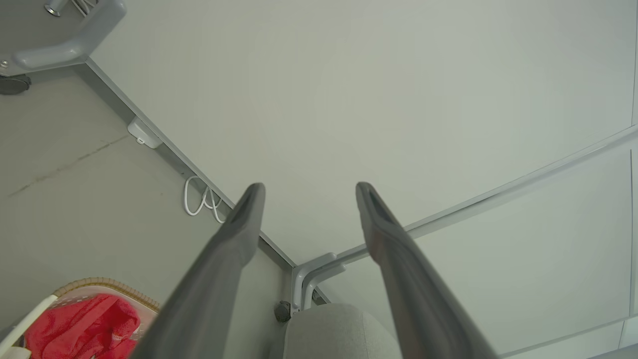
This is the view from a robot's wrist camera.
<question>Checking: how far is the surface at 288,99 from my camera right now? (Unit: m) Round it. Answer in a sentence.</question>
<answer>The surface at 288,99 is at a depth of 0.63 m.</answer>
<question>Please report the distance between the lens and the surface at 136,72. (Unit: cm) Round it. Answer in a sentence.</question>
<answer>From the viewpoint of this photo, the surface at 136,72 is 59 cm away.</answer>
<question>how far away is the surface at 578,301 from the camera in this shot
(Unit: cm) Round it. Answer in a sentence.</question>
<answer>The surface at 578,301 has a depth from the camera of 107 cm.</answer>
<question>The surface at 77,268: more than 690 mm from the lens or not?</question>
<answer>no</answer>
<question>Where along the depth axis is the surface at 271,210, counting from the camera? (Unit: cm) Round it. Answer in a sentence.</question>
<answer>The surface at 271,210 is at a depth of 81 cm.</answer>
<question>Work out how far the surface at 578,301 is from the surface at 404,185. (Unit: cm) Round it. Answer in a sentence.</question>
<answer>The surface at 404,185 lies at a distance from the surface at 578,301 of about 116 cm.</answer>
